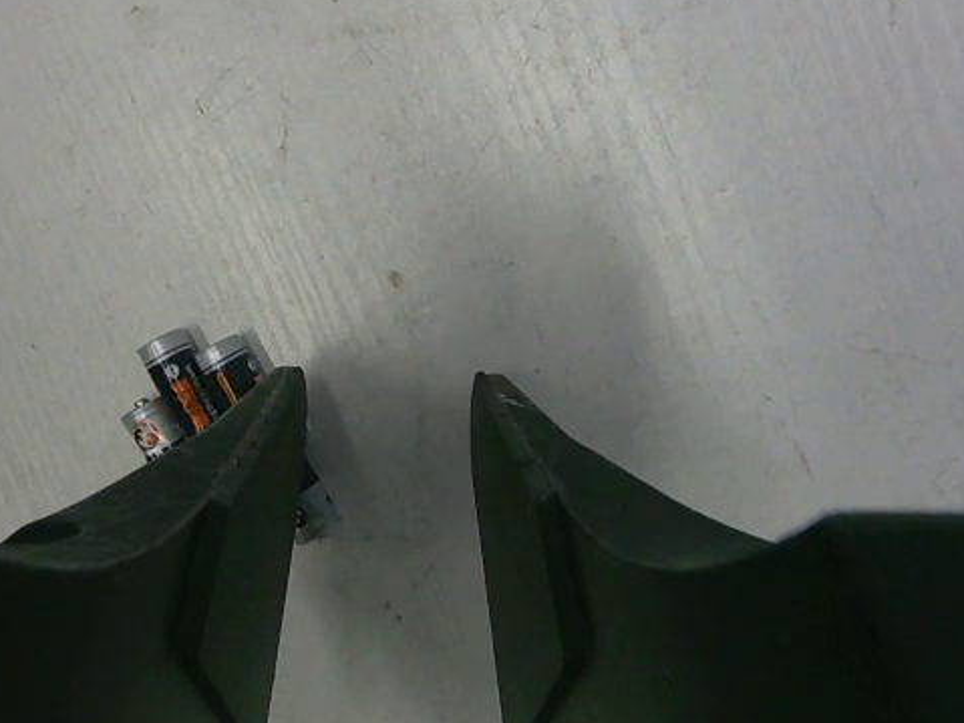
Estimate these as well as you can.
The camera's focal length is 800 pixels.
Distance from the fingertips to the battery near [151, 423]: 4.6cm.
